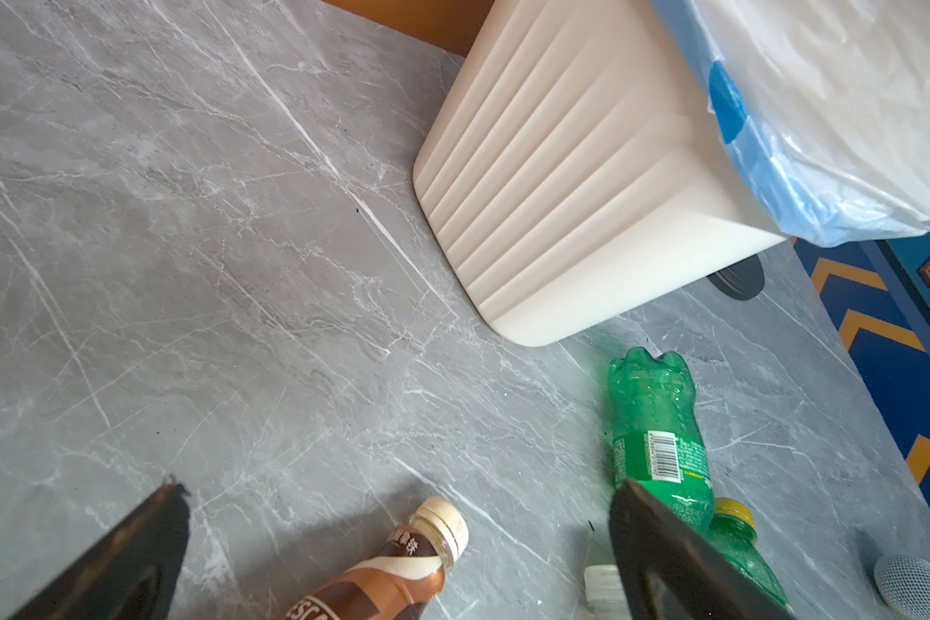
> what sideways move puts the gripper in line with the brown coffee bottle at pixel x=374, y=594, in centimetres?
Probably 1.1 centimetres left.
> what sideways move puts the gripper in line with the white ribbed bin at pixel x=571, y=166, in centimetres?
Probably 9.8 centimetres right.
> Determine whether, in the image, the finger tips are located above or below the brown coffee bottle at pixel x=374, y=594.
The finger tips appear above the brown coffee bottle at pixel x=374, y=594 in the image.
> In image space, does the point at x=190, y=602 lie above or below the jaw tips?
In the photo, the point at x=190, y=602 is below the jaw tips.
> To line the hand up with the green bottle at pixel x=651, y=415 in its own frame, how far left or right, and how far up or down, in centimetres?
Shift 18.9 centimetres right and 15.7 centimetres down.
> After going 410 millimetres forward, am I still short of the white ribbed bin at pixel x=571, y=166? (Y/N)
N
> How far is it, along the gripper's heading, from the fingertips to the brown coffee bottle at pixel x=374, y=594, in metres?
0.059 metres.
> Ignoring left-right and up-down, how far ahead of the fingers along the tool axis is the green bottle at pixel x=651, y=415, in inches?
The green bottle at pixel x=651, y=415: 7.1 inches.
